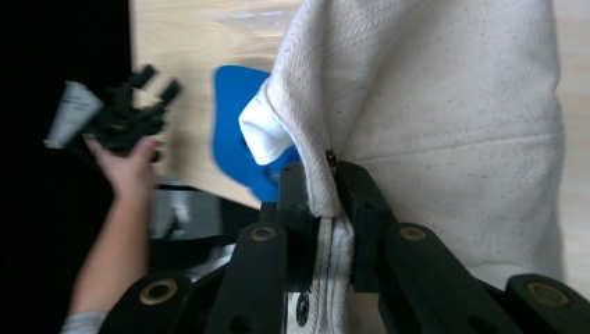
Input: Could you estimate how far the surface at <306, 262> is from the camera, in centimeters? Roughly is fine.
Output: about 8 cm
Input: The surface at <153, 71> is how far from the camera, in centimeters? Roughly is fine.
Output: about 45 cm
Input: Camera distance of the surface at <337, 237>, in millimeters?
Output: about 80 mm
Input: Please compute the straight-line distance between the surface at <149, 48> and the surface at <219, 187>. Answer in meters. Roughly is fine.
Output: about 0.28 m
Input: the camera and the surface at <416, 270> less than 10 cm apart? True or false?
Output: true
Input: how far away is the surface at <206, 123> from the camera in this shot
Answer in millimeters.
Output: about 481 mm
